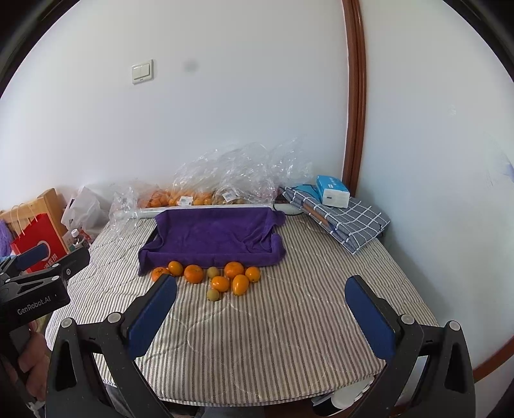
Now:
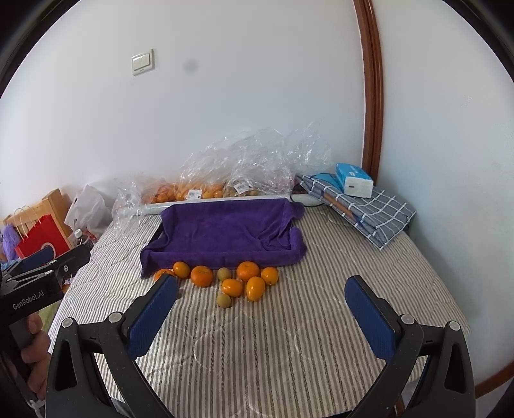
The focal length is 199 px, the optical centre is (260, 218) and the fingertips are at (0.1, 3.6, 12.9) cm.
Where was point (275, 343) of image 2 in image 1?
[257, 331]
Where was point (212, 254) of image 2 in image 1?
[202, 255]
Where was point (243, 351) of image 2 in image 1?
[229, 337]
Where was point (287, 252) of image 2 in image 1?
[268, 254]
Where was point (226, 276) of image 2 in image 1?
[215, 273]
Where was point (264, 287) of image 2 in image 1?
[247, 284]
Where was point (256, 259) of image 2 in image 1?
[241, 260]
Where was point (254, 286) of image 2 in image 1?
[239, 283]
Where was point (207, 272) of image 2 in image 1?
[198, 270]
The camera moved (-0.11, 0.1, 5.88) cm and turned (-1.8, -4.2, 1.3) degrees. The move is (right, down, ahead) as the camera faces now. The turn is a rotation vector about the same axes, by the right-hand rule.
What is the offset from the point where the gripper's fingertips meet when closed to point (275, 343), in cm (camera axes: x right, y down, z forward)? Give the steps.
In image 1: (257, 331)
Lens distortion: too large to triangulate
Depth by eye ≈ 24.7 cm
Right of the camera ≈ 2.1 cm
Down from the camera ≈ 18.1 cm
Offset = (right, down, depth) - fingertips = (2.1, 18.1, 24.7) - (0.1, 3.6, 12.9) = (2.0, 14.5, 11.8) cm
Would closing now pinch that exact spot? no
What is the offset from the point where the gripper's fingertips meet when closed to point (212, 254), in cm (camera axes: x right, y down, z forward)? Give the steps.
In image 1: (202, 255)
Lens distortion: small
Without the rotation = (202, 255) rotated by (1.8, 4.2, -1.3) degrees = (219, 249)
Parallax in x = 219 - 212 = 7 px, too small to triangulate
Depth by eye ≈ 36.4 cm
Right of the camera ≈ -9.2 cm
Down from the camera ≈ 6.8 cm
Offset = (right, down, depth) - fingertips = (-9.2, 6.8, 36.4) - (0.1, 3.6, 12.9) = (-9.3, 3.2, 23.5) cm
Would closing now pinch that exact spot? no
